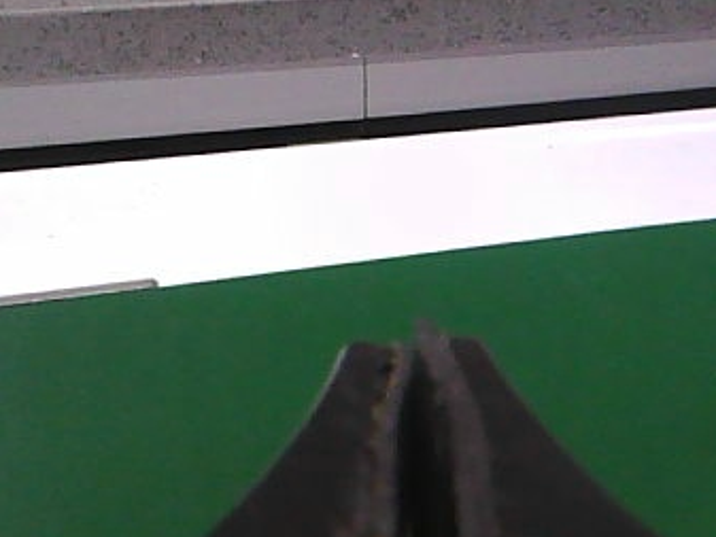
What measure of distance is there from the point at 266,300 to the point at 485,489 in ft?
1.04

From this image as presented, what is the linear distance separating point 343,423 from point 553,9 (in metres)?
0.49

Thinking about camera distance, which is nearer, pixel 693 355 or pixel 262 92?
pixel 693 355

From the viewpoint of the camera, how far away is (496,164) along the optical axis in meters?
0.58

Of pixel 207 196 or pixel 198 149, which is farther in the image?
pixel 198 149

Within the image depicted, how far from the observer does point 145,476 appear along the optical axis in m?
0.34

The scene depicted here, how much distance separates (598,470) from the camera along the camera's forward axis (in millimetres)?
336

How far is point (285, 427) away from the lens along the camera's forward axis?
1.157 feet

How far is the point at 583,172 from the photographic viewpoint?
57.1 cm

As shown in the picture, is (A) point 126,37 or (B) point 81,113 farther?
(B) point 81,113

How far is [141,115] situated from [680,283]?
12.66 inches

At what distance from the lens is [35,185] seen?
22.72 inches

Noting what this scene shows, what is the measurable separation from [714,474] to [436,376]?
0.819 feet

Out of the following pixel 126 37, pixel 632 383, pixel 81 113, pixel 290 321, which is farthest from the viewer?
pixel 81 113

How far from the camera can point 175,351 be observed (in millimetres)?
381

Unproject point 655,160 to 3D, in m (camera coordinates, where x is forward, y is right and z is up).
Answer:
(0.577, 0.167, 0.061)

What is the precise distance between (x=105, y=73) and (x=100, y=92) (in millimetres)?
18

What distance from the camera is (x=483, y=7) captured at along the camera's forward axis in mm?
550

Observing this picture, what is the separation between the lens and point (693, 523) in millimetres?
318

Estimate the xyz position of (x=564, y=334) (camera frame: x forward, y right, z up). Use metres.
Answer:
(0.381, 0.075, -0.024)

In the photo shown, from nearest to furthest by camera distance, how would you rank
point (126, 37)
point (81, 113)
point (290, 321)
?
point (290, 321) → point (126, 37) → point (81, 113)

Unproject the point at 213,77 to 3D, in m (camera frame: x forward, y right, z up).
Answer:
(0.572, -0.080, 0.105)

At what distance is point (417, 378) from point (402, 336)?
264 millimetres
